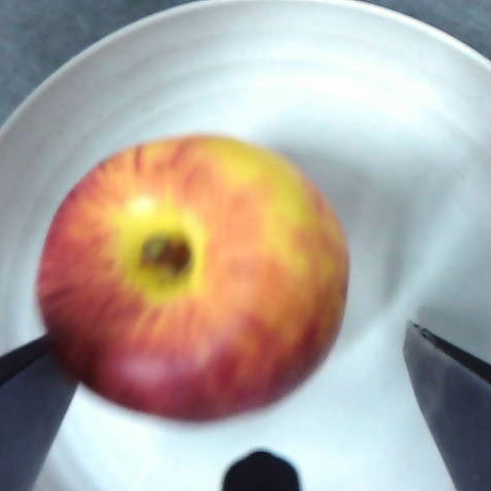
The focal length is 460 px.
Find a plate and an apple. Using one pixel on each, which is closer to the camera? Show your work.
Plate: pixel (444, 169), depth ≈ 13.8 cm
Apple: pixel (191, 286), depth ≈ 9.0 cm
Compare the depths: 9.0 < 13.8
Closer: apple
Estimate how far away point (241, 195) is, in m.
0.092
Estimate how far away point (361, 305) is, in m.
0.144
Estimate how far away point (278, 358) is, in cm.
9.0
